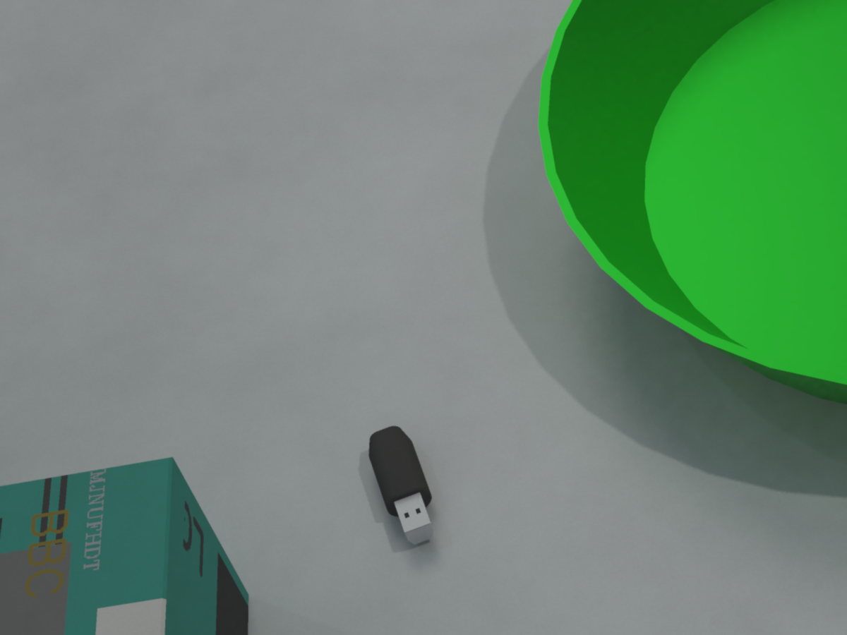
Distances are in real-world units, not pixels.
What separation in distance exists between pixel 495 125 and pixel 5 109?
18.9cm

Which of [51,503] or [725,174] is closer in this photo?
[51,503]

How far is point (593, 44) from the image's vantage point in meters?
0.670

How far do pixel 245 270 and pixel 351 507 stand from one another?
0.352 feet

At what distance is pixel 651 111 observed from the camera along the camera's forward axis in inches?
26.92

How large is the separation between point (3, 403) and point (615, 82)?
224 mm

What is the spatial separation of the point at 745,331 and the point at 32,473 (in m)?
0.226

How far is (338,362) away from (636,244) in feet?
0.330

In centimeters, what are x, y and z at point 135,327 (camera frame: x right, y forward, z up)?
(-9.5, 68.6, -0.3)

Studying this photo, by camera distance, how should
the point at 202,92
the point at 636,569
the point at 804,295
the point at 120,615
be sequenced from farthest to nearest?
the point at 202,92 → the point at 804,295 → the point at 636,569 → the point at 120,615

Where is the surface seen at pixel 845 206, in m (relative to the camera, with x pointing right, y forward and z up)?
(0.131, 0.645, 0.034)

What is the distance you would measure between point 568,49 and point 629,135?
35 millimetres

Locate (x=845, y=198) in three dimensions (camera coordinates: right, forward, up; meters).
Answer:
(0.131, 0.647, 0.037)

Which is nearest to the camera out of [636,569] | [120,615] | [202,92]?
[120,615]

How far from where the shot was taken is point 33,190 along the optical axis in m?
0.738

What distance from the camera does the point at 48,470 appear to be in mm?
656

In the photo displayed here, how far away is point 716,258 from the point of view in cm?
64.3

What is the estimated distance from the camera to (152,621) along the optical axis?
1.714 ft

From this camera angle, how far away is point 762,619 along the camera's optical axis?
0.566 metres

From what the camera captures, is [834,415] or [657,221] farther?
[657,221]

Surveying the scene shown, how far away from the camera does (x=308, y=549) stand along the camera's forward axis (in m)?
0.614

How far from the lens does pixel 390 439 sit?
619mm

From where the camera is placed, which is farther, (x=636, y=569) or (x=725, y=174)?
(x=725, y=174)
